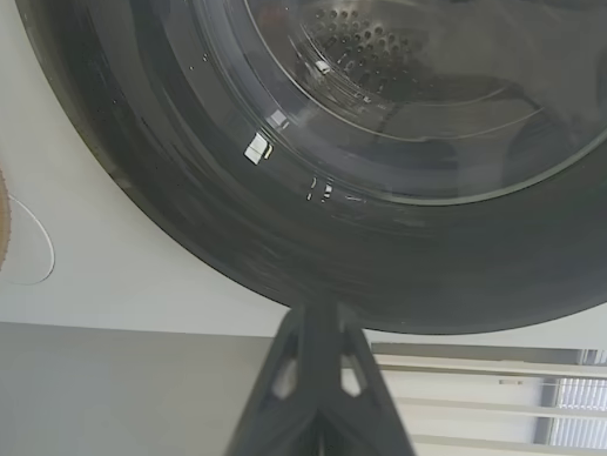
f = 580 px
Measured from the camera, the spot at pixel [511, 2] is thirty-three centimetres away.
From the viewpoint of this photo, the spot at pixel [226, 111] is thirty-eight centimetres away.
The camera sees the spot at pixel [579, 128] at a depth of thirty-four centimetres.
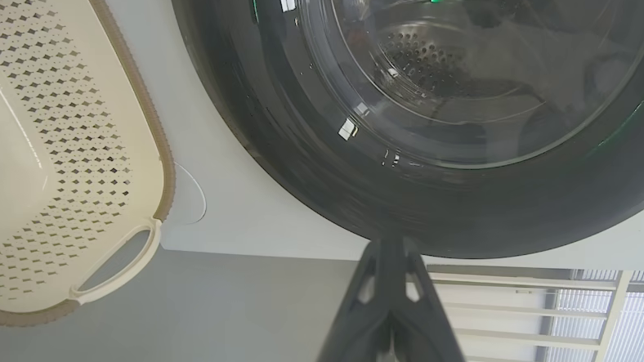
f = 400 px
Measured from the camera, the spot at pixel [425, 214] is thirty-eight centimetres away.
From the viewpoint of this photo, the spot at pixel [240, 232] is fifty-four centimetres away.
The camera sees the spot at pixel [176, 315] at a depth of sixty-five centimetres.
